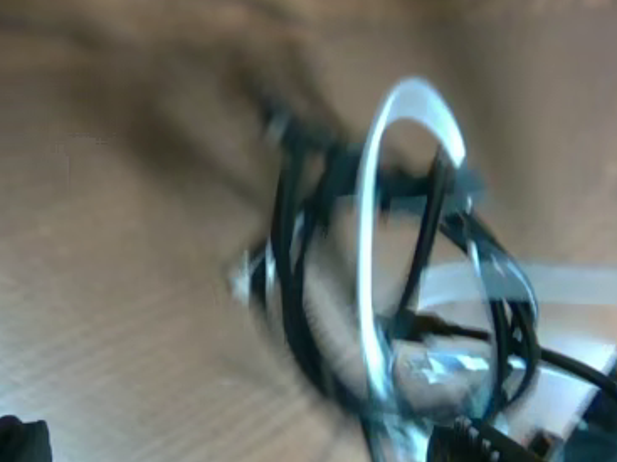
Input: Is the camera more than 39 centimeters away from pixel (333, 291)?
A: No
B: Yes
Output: A
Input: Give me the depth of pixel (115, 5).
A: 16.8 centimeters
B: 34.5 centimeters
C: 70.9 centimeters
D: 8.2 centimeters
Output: A
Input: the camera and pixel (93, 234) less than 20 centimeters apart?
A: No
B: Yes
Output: B
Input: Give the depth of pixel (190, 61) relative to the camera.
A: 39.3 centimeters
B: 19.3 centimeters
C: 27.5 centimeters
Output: B
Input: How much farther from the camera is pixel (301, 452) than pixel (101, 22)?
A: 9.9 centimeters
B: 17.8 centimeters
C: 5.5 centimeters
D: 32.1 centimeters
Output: A
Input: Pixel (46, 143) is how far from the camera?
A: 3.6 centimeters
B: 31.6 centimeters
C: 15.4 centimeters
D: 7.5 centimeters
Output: C
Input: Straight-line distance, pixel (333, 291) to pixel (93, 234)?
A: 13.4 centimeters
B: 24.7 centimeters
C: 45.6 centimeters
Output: A
